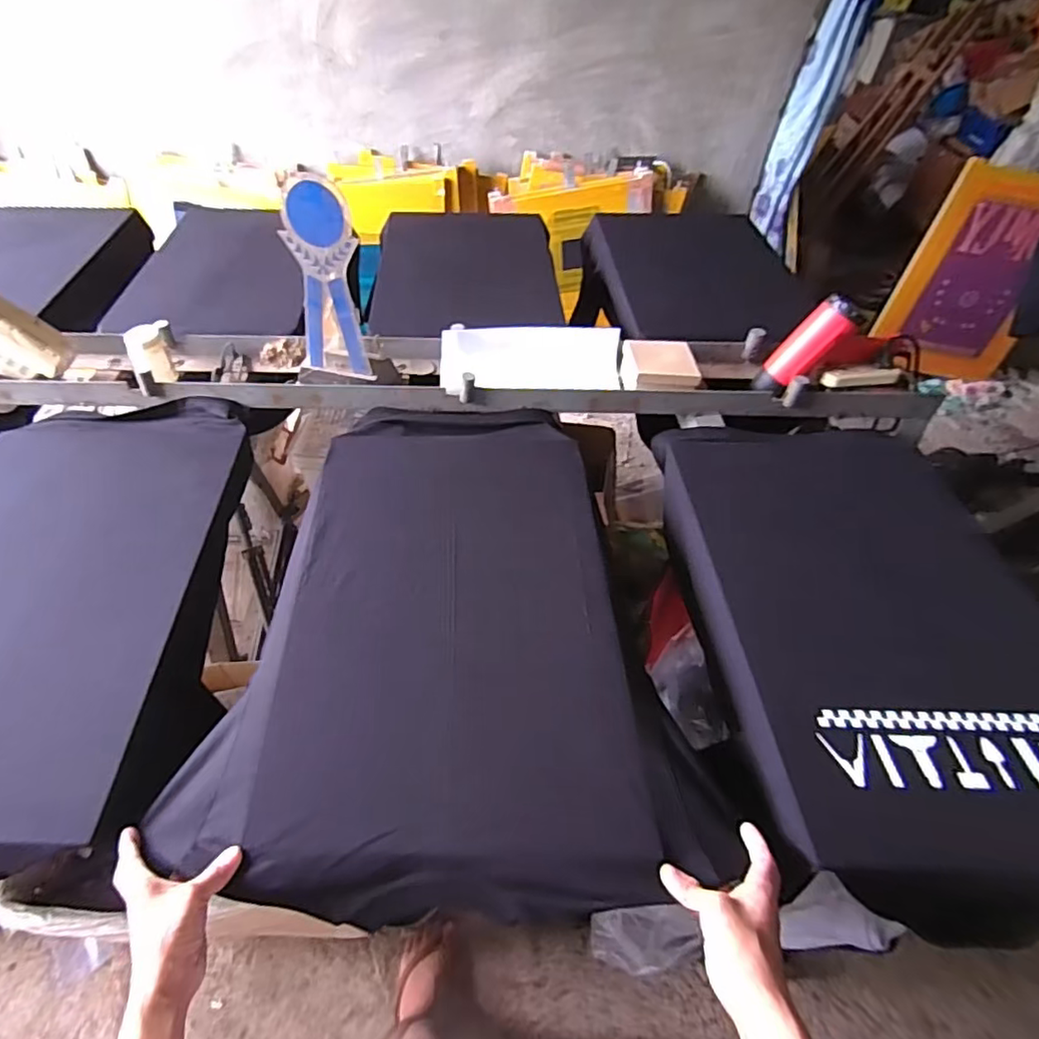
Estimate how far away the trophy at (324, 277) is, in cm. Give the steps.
Endpoints: (306, 175), (343, 375)
Real size ≈ 31.8 cm
Apparent size = √((343 - 306)² + (375 - 175)²) = 203 px
Focal length ≈ 590 px
Distance from the camera = focal length · real size / apparent size = 590 · 31.8 / 203 = 92.4 cm
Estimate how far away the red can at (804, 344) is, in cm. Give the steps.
Endpoints: (758, 389), (848, 302)
Real size ≈ 21.6 cm
Apparent size = √((848 - 758)² + (389 - 302)²) = 125 px
Distance from the camera = focal length · real size / apparent size = 590 · 21.6 / 125 = 102.0 cm
